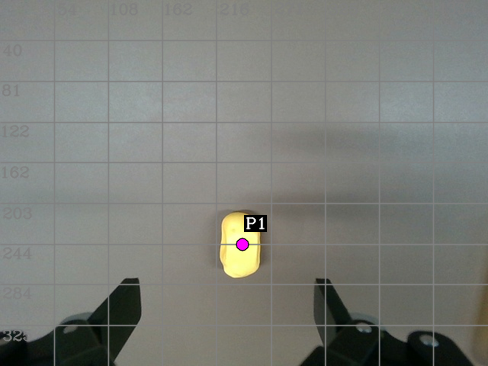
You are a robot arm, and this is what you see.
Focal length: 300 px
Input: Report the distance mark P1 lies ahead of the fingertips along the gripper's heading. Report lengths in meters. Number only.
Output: 0.216
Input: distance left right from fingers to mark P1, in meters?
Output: right 0.005
